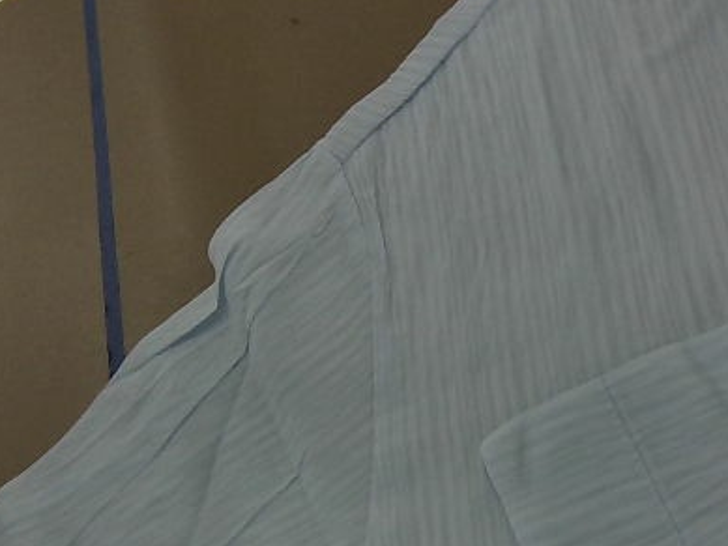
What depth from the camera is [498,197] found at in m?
0.316

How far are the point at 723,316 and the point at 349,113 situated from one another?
0.173 m

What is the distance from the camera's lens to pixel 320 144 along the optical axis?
366 millimetres

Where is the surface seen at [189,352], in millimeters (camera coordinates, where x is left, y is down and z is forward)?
(74, 34, 375)

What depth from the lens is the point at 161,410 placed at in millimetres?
375

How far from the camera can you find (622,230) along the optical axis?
288 millimetres

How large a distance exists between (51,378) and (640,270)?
0.278 meters

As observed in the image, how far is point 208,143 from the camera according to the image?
40.0 centimetres

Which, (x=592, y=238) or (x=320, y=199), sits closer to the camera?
(x=592, y=238)

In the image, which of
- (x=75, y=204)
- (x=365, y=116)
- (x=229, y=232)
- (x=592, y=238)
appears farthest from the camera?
(x=75, y=204)

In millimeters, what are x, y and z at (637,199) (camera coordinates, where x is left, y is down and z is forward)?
(-92, -25, 288)

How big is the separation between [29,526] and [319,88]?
0.776ft

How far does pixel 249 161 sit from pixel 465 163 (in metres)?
0.105

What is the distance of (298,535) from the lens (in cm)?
32.3

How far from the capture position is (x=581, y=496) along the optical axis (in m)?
0.272

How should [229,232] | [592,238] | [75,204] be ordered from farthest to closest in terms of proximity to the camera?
1. [75,204]
2. [229,232]
3. [592,238]

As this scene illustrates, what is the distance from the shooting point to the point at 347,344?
1.095ft

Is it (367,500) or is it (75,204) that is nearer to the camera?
(367,500)

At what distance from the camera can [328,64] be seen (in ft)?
1.232

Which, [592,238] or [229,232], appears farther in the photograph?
[229,232]

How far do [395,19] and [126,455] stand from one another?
0.218 m

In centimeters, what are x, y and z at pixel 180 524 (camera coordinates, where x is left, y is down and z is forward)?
(7.5, 10.3, 35.4)

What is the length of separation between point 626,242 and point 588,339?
35mm
